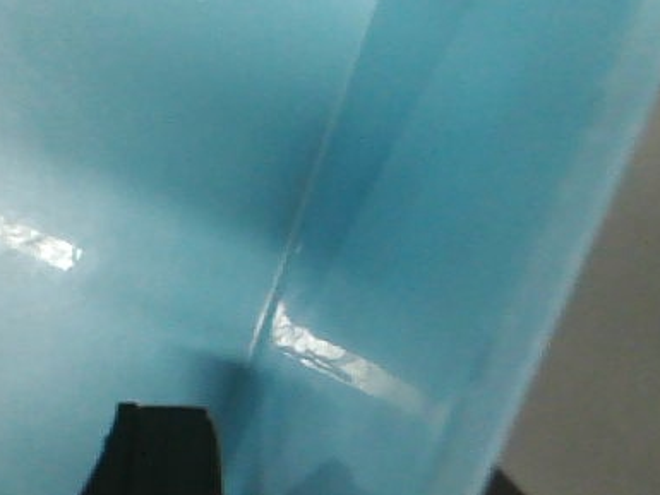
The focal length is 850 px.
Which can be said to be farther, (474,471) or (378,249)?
(378,249)

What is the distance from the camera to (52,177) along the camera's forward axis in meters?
0.150

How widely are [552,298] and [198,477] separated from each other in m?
0.049

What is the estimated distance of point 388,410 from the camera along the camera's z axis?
79mm

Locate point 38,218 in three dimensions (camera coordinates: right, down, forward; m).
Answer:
(-0.052, -0.005, 0.150)

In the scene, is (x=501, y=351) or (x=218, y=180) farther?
(x=218, y=180)

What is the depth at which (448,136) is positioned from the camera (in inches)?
3.79

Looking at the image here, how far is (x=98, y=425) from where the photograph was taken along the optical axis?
0.500 feet

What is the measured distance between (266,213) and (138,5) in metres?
0.044

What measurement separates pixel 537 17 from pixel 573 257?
2.8cm

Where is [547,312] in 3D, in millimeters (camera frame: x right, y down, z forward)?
(16, 5, 62)

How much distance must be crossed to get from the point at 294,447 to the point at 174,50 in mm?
81

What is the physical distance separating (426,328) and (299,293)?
0.064 meters

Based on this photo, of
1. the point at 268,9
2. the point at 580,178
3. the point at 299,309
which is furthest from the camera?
the point at 268,9

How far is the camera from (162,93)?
6.08 inches

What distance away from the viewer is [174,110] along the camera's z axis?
15.5cm

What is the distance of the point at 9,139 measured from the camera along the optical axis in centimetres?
14.8

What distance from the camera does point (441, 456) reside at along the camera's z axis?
65mm

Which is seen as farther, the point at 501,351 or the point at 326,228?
the point at 326,228

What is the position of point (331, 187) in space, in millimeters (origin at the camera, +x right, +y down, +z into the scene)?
(0, -11, 148)

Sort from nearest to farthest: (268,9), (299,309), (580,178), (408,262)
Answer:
(580,178)
(408,262)
(299,309)
(268,9)

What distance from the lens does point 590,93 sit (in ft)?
0.211

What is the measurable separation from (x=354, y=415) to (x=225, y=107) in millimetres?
85
